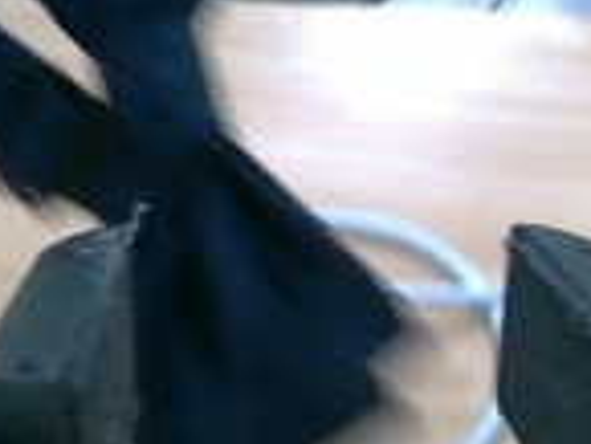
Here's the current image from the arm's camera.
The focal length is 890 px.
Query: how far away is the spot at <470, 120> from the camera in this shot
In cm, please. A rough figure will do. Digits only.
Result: 37
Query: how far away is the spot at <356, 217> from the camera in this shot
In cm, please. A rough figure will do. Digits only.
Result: 31
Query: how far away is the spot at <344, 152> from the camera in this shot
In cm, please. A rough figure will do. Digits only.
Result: 36
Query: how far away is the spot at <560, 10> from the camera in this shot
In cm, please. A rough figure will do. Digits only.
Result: 195
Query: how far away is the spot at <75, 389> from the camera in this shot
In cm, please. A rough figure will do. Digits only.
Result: 7
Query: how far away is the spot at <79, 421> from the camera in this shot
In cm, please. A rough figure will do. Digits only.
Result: 7
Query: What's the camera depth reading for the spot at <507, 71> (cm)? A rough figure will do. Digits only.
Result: 40
